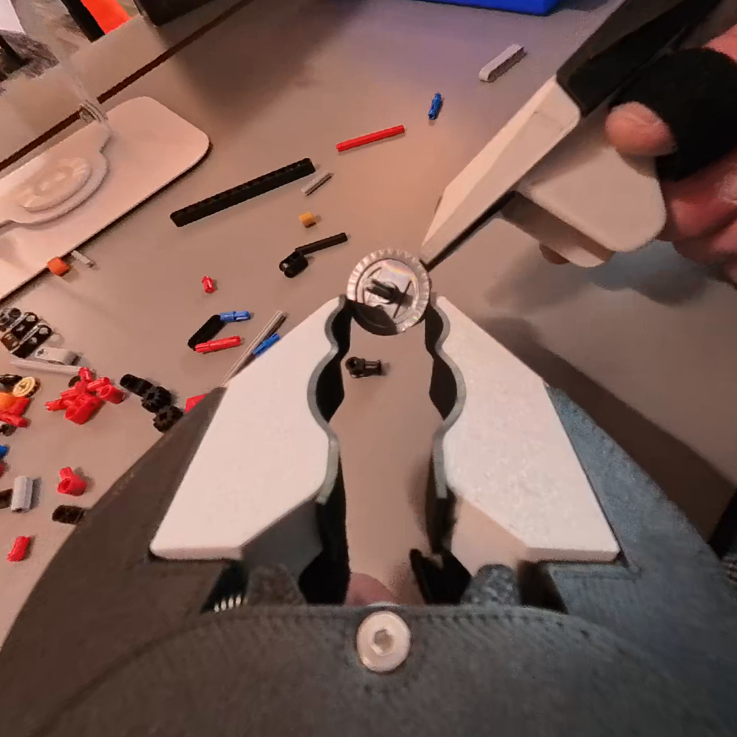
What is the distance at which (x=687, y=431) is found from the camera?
6.04 inches

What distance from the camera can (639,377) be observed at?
16.7cm

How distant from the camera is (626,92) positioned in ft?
0.38

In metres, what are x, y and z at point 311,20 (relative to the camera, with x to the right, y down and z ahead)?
(-0.054, -0.344, 0.405)

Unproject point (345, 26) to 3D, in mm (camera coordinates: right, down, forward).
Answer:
(-19, -320, 382)

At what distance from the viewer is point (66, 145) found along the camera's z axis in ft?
1.29

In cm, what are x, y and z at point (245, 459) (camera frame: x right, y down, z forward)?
(-2.2, 1.6, 7.9)

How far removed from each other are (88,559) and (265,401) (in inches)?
1.51

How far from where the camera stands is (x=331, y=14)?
15.79 inches

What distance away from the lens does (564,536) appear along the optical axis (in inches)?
2.53

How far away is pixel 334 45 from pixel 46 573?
0.44 meters

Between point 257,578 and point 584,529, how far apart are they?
0.05 m

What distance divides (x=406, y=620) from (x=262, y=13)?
583 mm

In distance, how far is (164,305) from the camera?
0.26 meters

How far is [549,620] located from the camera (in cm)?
5.2

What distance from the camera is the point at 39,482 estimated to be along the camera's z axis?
0.727 ft

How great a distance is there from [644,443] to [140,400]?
0.765 feet
